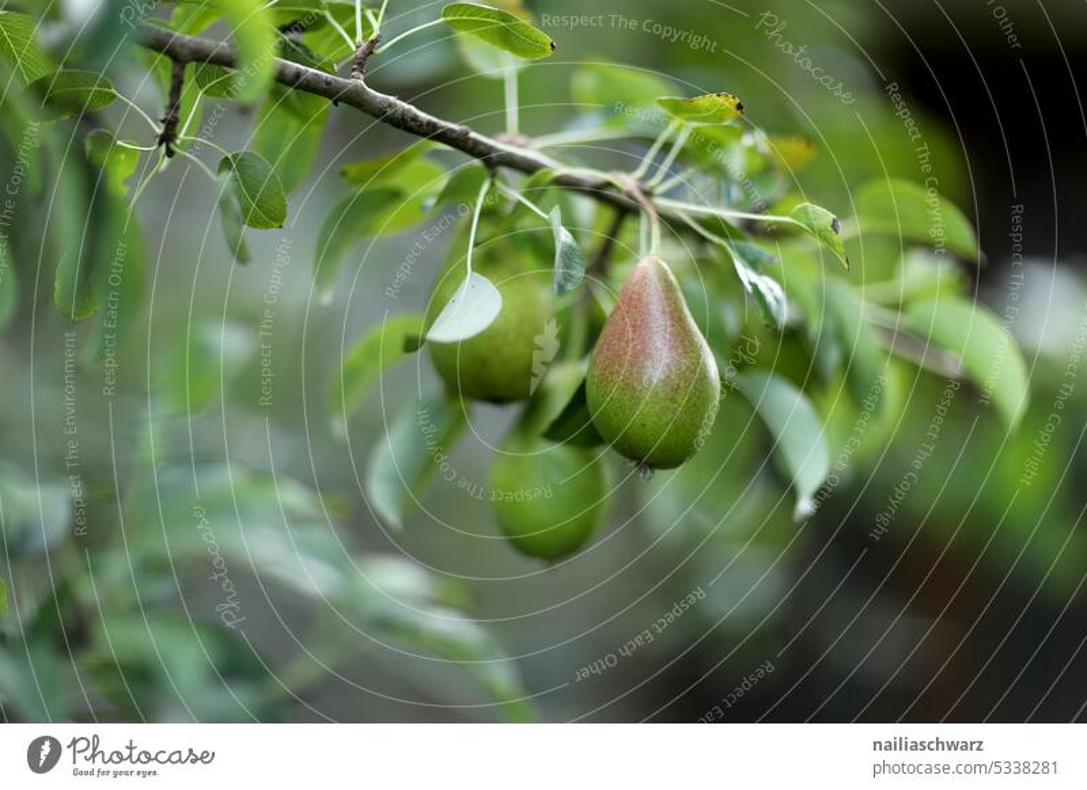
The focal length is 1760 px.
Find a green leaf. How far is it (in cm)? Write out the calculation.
Position in the image: (84, 240)
Endpoints: (82, 158), (82, 319)
Size in the image = 319 - 158 = 161 px
True size ~ 6.2 cm
Distance from the camera = focal length * true size / size in the image = 1760 * 6.2 / 161 = 67.8 cm
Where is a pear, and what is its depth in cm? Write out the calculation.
Position in the image: (651, 372)
Endpoints: (646, 258), (656, 467)
Size in the image = sqrt((656 - 646)**2 + (467 - 258)**2) = 209 px
True size ~ 7.0 cm
Distance from the camera = focal length * true size / size in the image = 1760 * 7.0 / 209 = 58.9 cm
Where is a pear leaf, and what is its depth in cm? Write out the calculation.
Position in the image: (791, 433)
Endpoints: (762, 371), (814, 511)
Size in the image = sqrt((814 - 762)**2 + (511 - 371)**2) = 149 px
True size ~ 6.1 cm
Distance from the camera = focal length * true size / size in the image = 1760 * 6.1 / 149 = 72.1 cm
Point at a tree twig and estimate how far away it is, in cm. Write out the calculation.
Position in the image: (400, 116)
Endpoints: (143, 30), (681, 221)
Size in the image = sqrt((681 - 143)**2 + (221 - 30)**2) = 571 px
True size ~ 20.2 cm
Distance from the camera = focal length * true size / size in the image = 1760 * 20.2 / 571 = 62.3 cm
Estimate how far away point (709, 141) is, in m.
0.744
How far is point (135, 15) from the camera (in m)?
0.631
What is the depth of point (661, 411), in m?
0.582
